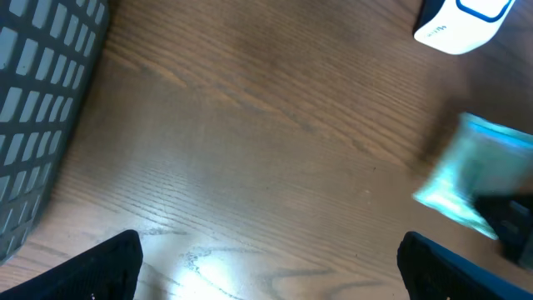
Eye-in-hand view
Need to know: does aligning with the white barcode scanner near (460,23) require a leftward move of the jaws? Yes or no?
No
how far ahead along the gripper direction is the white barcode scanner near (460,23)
31.8 centimeters
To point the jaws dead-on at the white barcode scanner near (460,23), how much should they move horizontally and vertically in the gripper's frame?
Right by 25.2 centimeters / up by 6.7 centimeters
